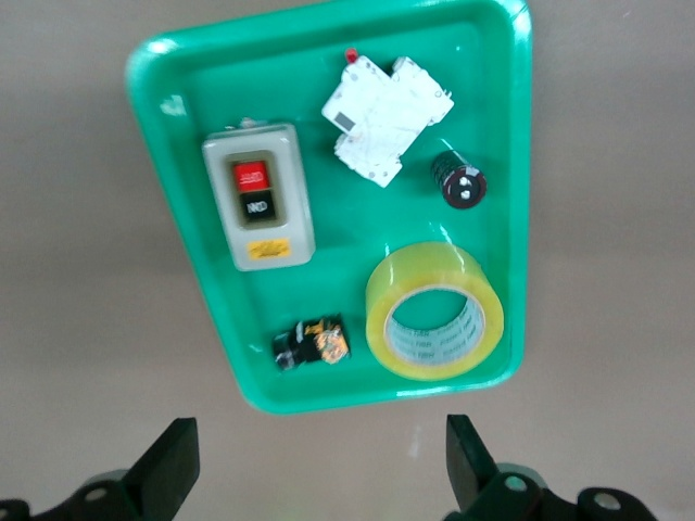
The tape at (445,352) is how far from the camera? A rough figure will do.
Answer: about 14 in
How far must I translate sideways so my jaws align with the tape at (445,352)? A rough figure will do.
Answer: 4 in to the right
